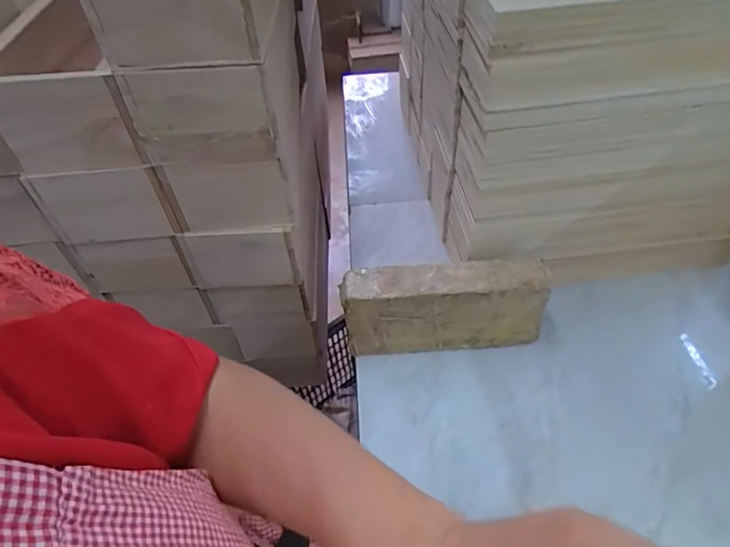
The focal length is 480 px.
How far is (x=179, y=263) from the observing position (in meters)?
0.562

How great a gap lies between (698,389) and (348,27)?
2134mm

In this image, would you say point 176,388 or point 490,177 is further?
point 490,177

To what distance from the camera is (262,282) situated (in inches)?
23.43

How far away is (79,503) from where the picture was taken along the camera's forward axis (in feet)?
0.604

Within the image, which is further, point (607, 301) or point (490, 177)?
point (607, 301)

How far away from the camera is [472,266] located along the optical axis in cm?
50.7

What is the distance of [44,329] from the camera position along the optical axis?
204mm

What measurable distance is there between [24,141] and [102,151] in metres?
0.062

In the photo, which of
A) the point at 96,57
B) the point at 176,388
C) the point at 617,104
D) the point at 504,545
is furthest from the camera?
the point at 96,57

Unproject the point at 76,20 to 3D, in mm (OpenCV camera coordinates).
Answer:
(-254, -223, 427)

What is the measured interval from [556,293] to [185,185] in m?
0.437

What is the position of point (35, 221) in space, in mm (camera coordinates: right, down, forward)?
(-338, -54, 496)

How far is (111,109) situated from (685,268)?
641mm

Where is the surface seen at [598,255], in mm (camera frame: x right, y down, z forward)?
(270, -21, 559)

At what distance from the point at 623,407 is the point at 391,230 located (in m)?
0.366

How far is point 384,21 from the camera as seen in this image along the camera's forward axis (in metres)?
2.184

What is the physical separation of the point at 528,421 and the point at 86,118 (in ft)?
1.633

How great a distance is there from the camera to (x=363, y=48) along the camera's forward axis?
219.0cm

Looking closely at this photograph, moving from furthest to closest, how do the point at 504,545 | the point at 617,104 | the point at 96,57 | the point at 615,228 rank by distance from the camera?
the point at 615,228, the point at 96,57, the point at 617,104, the point at 504,545

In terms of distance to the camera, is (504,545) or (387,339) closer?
(504,545)

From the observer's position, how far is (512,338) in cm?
53.7

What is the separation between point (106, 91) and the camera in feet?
1.304
